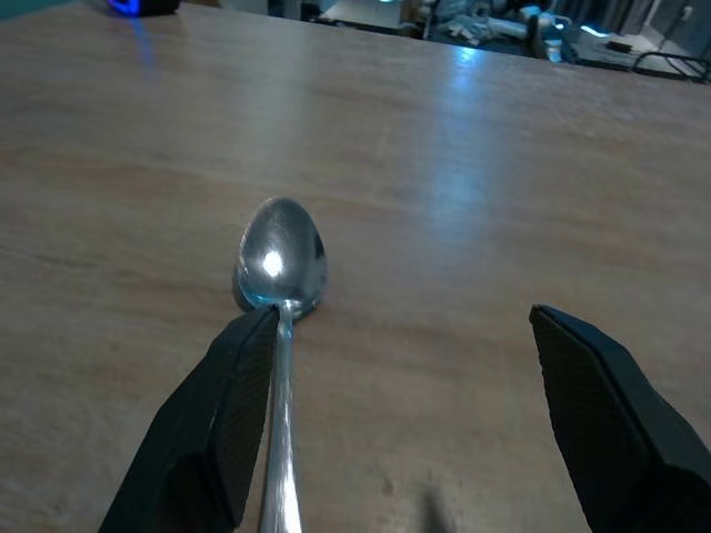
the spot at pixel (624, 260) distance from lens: 24 cm.
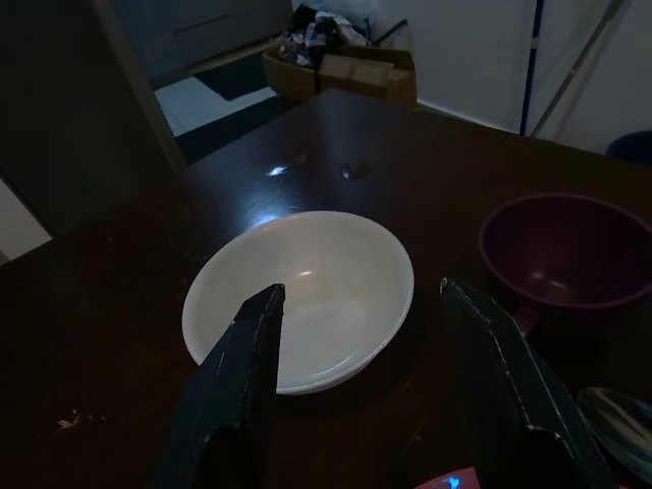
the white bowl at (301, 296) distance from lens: 32 cm.
